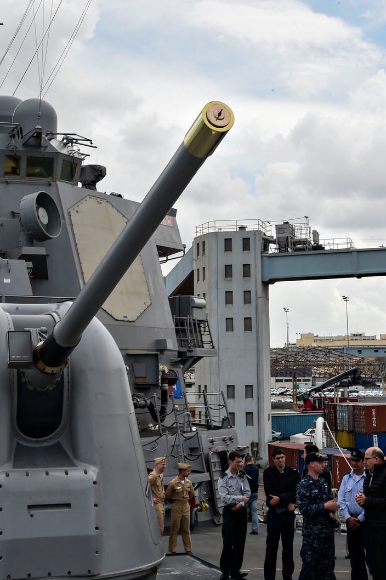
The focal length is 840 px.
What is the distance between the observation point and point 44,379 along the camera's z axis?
17.5 feet

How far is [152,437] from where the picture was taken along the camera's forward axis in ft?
42.0

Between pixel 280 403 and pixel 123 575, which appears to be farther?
pixel 280 403

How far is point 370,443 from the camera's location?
1187 inches

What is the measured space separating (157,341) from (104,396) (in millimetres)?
7996

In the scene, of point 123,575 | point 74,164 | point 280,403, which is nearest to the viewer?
point 123,575

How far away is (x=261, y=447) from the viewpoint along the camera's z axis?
3165cm

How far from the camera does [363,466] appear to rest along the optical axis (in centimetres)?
782

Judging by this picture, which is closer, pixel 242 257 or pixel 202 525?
pixel 202 525

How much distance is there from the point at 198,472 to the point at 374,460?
21.9 feet

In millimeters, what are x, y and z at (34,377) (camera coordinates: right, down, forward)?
(-995, 550, 5355)

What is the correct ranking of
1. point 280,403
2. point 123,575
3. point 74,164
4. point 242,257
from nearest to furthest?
1. point 123,575
2. point 74,164
3. point 242,257
4. point 280,403

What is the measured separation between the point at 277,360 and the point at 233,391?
4497 cm

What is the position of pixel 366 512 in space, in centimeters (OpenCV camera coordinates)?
(143, 183, 701)

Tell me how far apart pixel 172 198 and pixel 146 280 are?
9.55 metres

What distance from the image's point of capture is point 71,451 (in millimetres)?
5428

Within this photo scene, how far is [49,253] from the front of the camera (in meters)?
12.3

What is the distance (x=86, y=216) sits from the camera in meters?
13.0

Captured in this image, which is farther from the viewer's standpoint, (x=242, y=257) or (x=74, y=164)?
(x=242, y=257)

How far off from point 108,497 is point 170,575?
10.3ft

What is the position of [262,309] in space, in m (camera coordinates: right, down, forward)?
(2.61, 0.73, 31.77)

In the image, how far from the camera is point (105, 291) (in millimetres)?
4610

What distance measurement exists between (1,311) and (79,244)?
698 cm
